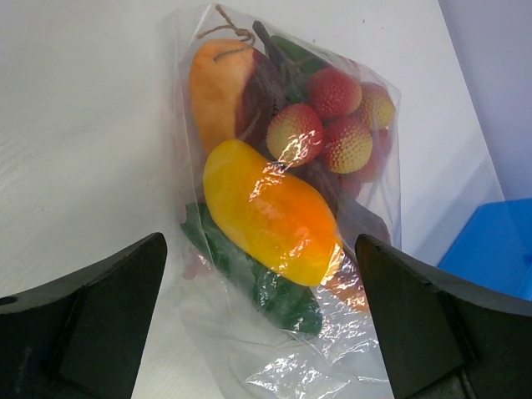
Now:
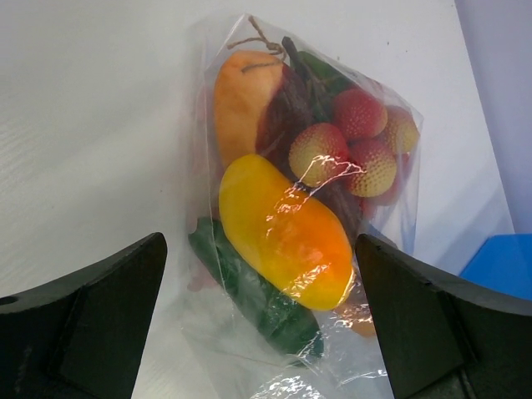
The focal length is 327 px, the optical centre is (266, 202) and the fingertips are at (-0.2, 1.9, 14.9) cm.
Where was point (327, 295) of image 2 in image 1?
[314, 269]
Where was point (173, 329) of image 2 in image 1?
[171, 317]
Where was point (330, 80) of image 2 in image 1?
[304, 62]
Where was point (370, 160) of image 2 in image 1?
[345, 137]
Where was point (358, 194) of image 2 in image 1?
[337, 170]
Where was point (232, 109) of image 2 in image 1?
[208, 98]
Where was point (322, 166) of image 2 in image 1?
[298, 145]
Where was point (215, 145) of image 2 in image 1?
[195, 135]
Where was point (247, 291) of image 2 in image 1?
[238, 273]
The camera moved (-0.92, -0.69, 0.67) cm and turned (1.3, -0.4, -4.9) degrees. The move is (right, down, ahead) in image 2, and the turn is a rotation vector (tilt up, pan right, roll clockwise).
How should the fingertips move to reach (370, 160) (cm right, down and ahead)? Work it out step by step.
Same point in image 1: (345, 137)
Lens distortion: small
Corrected for the turn = (345, 137) rotated by (-1.3, 0.4, 4.9) degrees = (352, 152)
Parallax in x = 352 - 370 = -18 px
Pixels from centre = 352 - 266 = 86 px
Depth = (focal length * move right - pixels from centre * move ahead) / parallax = (327 * (-0.92) - 86 * 0.67) / (-18) = (-300.84 - 57.62) / (-18) = -358.46 / (-18) = 19.9 cm
Right of the camera = (x - centre x) * depth / focal length = (370 - 266) * 19.9 / 327 = 6.3 cm
Down from the camera = (y - centre y) * depth / focal length = (160 - 202) * 19.9 / 327 = -2.6 cm
From the fingertips = (right, down, depth) - fingertips = (6.3, -2.6, 19.9) - (-0.2, 1.9, 14.9) = (6.5, -4.5, 5.0) cm
Would the fingertips close on that exact spot? no
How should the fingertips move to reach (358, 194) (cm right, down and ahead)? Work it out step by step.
Same point in image 1: (337, 170)
Lens distortion: small
Corrected for the turn = (337, 170) rotated by (-1.3, 0.4, 4.9) degrees = (341, 184)
Parallax in x = 341 - 358 = -17 px
Pixels from centre = 341 - 266 = 75 px
Depth = (focal length * move right - pixels from centre * move ahead) / parallax = (327 * (-0.92) - 75 * 0.67) / (-17) = (-300.84 - 50.25) / (-17) = -351.09 / (-17) = 20.7 cm
Right of the camera = (x - centre x) * depth / focal length = (358 - 266) * 20.7 / 327 = 5.8 cm
Down from the camera = (y - centre y) * depth / focal length = (194 - 202) * 20.7 / 327 = -0.5 cm
From the fingertips = (right, down, depth) - fingertips = (5.8, -0.5, 20.7) - (-0.2, 1.9, 14.9) = (6.0, -2.4, 5.8) cm
Would the fingertips close on that exact spot? no
